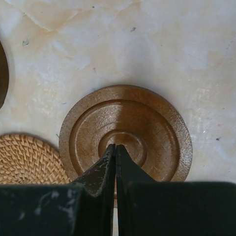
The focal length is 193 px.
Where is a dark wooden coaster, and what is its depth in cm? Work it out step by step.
Pixel: (126, 123)
Edge pixels: (60, 131), (189, 134)
Span in pixels = sqrt((189 - 60)^2 + (134 - 131)^2) = 129 px
Actual span ≈ 10.4 cm
Distance = focal length * actual span / span in pixels = 193 * 10.4 / 129 = 15.6 cm
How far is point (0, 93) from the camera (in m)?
0.161
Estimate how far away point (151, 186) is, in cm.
3.4
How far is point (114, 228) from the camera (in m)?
0.102
